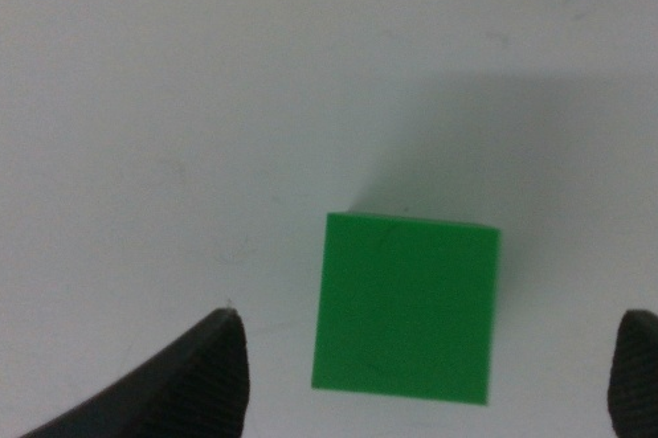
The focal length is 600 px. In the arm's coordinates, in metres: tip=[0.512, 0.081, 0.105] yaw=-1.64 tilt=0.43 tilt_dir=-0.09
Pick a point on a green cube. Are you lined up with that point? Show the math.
Green cube: at (405, 307)
Spot straight below the gripper: (415, 333)
Offset right in the image ≈ -0.002 m
Offset up in the image ≈ 0.007 m
Image right, in the arm's axes = (cos(yaw), sin(yaw)) = (cos(-1.64), sin(-1.64)) = (-0.069, -0.998)
Image up, in the arm's axes = (-sin(yaw), cos(yaw)) = (0.998, -0.069)
Move = offset right * image right + offset up * image up = -0.002 * (-0.069, -0.998) + 0.007 * (0.998, -0.069) = (0.007, 0.002) m
Goal = tip + move = (0.512, 0.081) + (0.007, 0.002) = (0.519, 0.083) m
Length of the move = sqrt(0.007^2 + 0.002^2) = 0.007 m
Lined up (within 0.02 m)? 0.007 < 0.02, so yes
